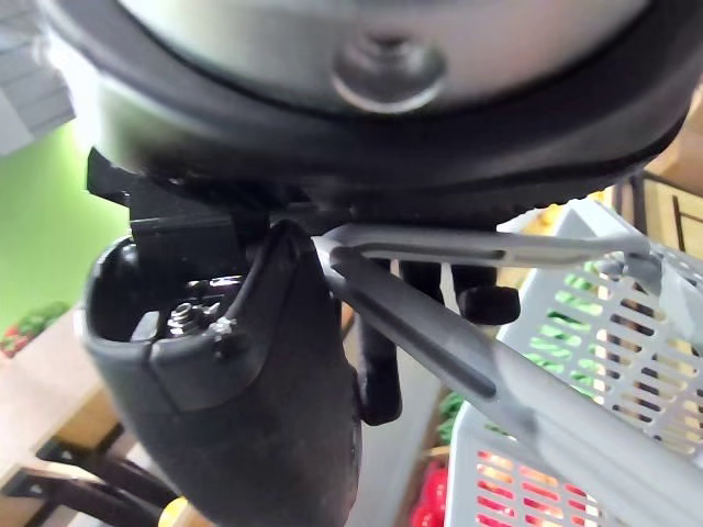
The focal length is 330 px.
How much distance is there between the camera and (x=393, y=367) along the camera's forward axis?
11.7cm

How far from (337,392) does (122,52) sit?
0.239ft

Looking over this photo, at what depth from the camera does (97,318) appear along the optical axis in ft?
0.175

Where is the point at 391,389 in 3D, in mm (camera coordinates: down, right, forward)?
(43, 12, 117)

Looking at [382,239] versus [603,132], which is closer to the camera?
[603,132]

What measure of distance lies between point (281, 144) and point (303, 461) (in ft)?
0.192

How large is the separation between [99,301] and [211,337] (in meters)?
0.024

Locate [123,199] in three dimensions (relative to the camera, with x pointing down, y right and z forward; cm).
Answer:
(-1.3, -4.4, 6.3)

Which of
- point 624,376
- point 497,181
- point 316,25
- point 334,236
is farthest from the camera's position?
point 624,376

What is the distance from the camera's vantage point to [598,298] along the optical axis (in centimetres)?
24.2

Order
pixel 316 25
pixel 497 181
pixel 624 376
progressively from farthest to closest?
pixel 624 376
pixel 497 181
pixel 316 25

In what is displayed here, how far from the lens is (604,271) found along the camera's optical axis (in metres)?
0.207

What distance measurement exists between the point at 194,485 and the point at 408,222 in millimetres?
79

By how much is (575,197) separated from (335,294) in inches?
2.37

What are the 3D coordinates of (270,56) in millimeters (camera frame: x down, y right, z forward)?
(-27, -11, 43)

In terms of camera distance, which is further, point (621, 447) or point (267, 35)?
point (621, 447)

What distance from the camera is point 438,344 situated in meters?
0.078

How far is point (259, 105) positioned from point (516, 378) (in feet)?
0.230

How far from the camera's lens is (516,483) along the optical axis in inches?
10.56

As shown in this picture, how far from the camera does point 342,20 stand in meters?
0.040

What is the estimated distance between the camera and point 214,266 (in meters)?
0.061

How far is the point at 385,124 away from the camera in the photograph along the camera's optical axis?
52 mm
